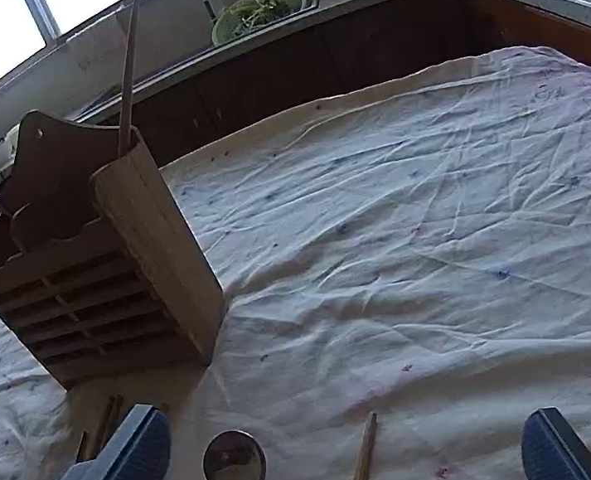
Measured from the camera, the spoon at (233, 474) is 22.2 centimeters away.
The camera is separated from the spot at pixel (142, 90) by 127.6 centimeters.
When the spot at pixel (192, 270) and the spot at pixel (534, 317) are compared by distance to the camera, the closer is the spot at pixel (534, 317).
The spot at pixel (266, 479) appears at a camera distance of 22.6 centimeters.
